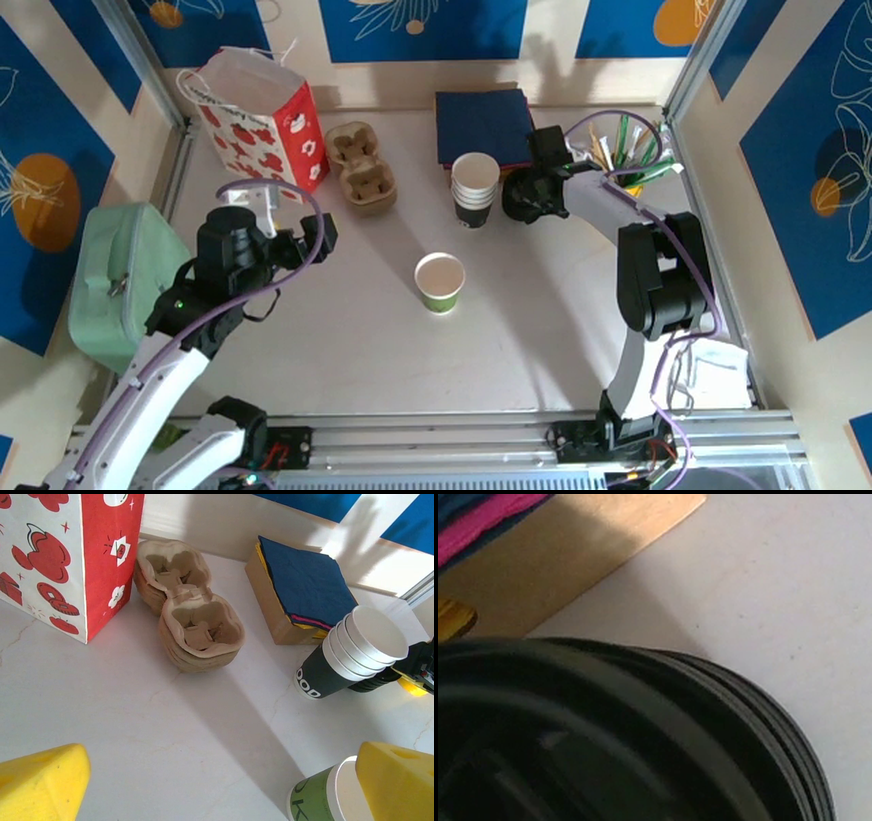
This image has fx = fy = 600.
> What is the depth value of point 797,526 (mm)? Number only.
167
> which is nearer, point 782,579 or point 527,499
point 527,499
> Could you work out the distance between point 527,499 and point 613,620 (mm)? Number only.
69
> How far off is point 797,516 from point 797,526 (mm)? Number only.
3
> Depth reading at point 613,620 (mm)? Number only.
181
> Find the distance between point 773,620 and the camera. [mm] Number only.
165
